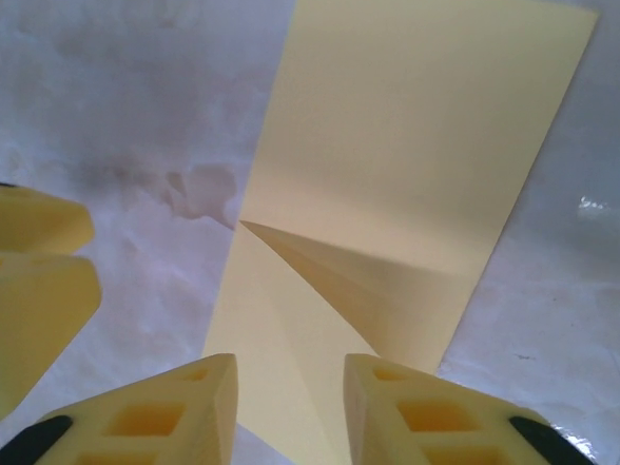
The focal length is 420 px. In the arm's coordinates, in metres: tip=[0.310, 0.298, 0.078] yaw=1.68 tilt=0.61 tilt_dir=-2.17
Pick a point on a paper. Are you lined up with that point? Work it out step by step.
Paper: at (419, 91)
Going straight down, the gripper lands at: (375, 301)
Gap right in the picture ≈ 0.015 m
Gap up in the picture ≈ 0.073 m
Picture right, in the arm's axes = (cos(yaw), sin(yaw)) = (cos(1.68), sin(1.68)) = (-0.109, 0.994)
Picture up, in the arm's axes = (-sin(yaw), cos(yaw)) = (-0.994, -0.109)
Move = gap right × picture right + gap up × picture up = 0.015 × (-0.109, 0.994) + 0.073 × (-0.994, -0.109) = (-0.074, 0.007) m
Goal = tip + move = (0.310, 0.298) + (-0.074, 0.007) = (0.236, 0.305) m
Distance to move = √((-0.074)² + 0.007²) = 0.074 m
Lined up (within 0.02 m)? 0.074 ≥ 0.02, so no
